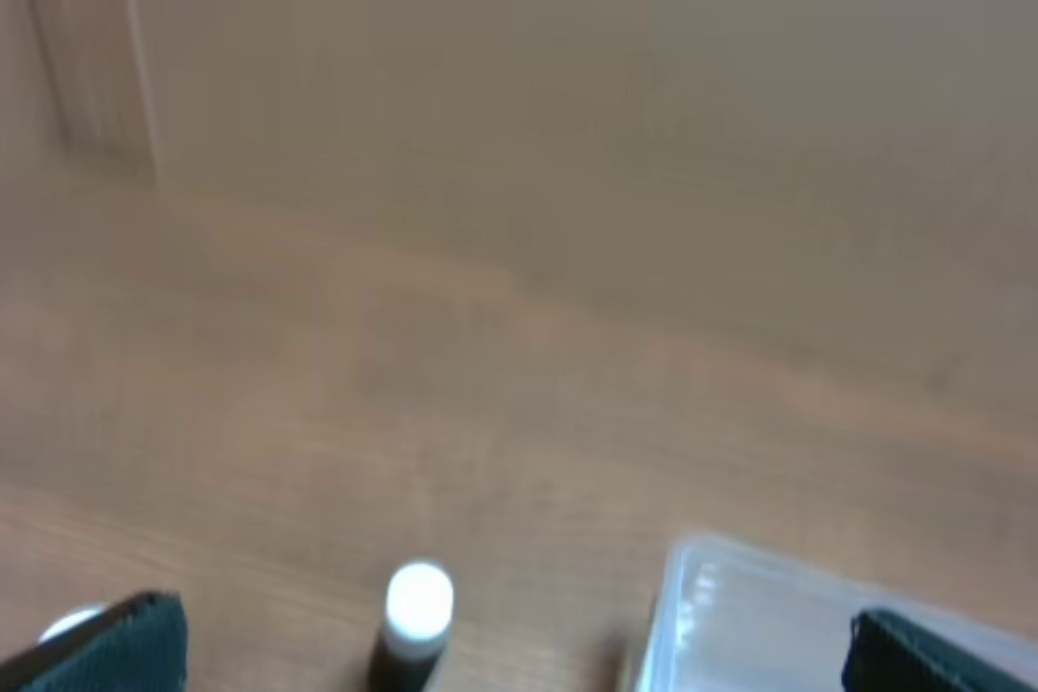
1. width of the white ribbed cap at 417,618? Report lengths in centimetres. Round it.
~3 centimetres
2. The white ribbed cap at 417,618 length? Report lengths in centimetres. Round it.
~4 centimetres
